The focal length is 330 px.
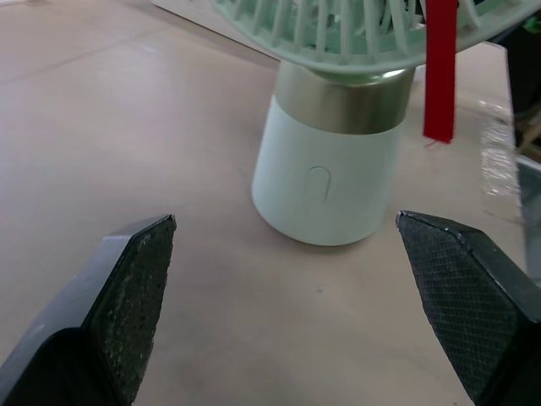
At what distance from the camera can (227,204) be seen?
0.652 feet

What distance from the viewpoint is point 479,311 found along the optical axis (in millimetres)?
66

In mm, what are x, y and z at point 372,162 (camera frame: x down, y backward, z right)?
(-19, -160, 48)

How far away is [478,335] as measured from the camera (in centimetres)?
6.6

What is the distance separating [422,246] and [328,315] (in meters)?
0.08

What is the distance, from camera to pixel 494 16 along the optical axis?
8.4cm

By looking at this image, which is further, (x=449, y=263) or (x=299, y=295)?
(x=299, y=295)

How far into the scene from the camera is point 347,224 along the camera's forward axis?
0.18m

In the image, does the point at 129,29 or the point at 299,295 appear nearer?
the point at 299,295

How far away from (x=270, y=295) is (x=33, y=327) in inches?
4.37

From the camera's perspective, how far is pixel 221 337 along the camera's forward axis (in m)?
0.13

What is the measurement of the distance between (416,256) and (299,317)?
7.4 centimetres

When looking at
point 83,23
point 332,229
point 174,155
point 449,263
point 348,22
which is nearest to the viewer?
point 449,263

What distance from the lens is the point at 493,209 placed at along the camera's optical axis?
235 millimetres

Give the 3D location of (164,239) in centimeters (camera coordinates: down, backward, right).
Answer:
(1.0, -9.3, -3.0)

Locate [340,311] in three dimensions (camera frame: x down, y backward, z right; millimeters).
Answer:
(50, -155, 31)

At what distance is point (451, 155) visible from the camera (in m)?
0.28

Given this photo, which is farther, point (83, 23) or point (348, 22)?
point (83, 23)

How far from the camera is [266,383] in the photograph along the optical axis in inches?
4.98

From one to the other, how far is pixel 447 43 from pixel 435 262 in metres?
0.05

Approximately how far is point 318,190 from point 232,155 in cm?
9.1

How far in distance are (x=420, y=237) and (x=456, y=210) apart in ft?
0.54

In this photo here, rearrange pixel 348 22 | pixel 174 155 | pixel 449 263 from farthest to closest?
pixel 174 155 → pixel 348 22 → pixel 449 263
